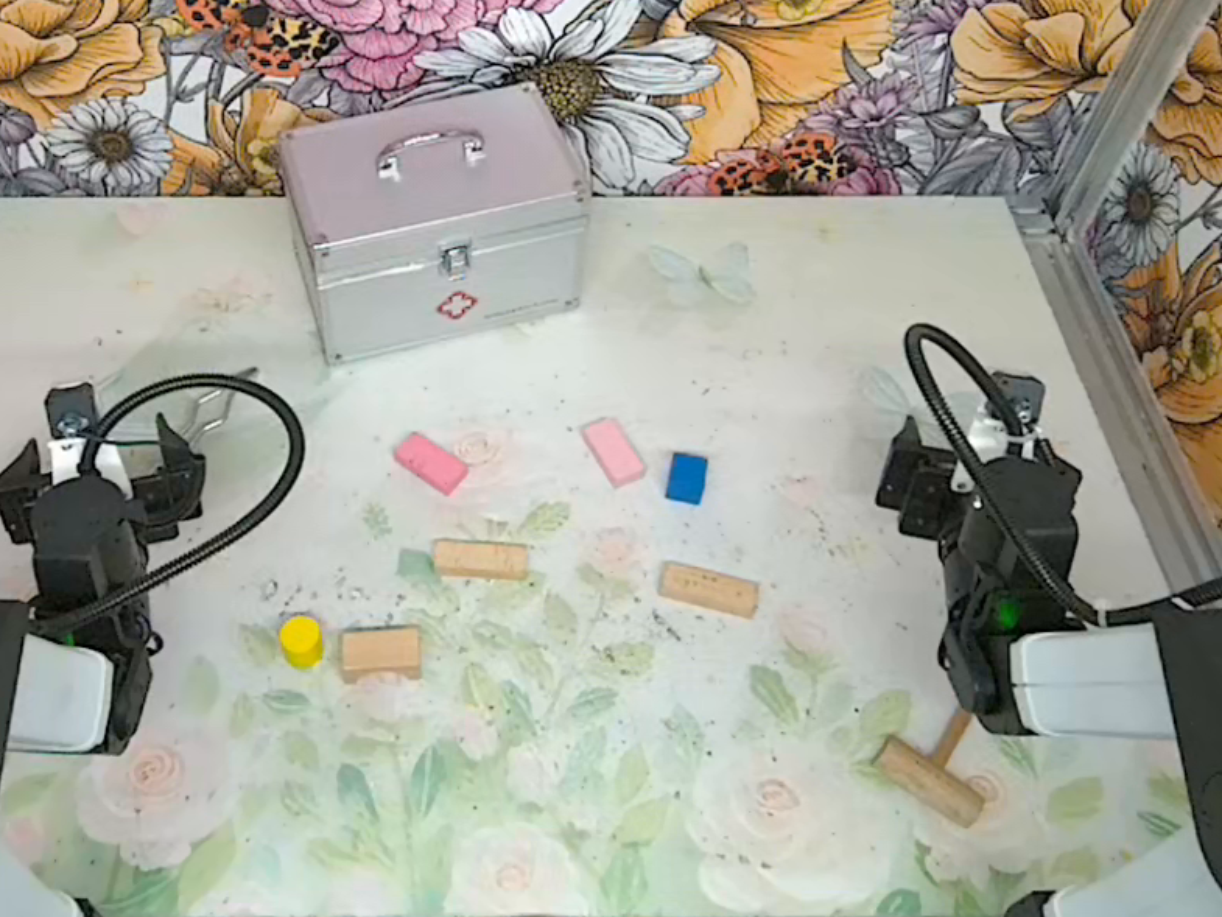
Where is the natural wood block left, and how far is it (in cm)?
(455, 556), 96.7 cm
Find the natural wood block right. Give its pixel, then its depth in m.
(733, 593), 0.947 m
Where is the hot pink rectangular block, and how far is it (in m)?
(422, 458), 1.031 m
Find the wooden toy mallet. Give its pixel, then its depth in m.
(925, 777), 0.843 m
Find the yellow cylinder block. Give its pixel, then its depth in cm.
(301, 642), 90.5 cm
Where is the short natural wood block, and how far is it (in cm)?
(389, 651), 90.2 cm
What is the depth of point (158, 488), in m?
0.846
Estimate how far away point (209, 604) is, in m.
0.933
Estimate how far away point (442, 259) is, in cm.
103.1
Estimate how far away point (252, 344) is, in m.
1.116
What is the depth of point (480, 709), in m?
0.896
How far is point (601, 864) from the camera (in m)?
0.828
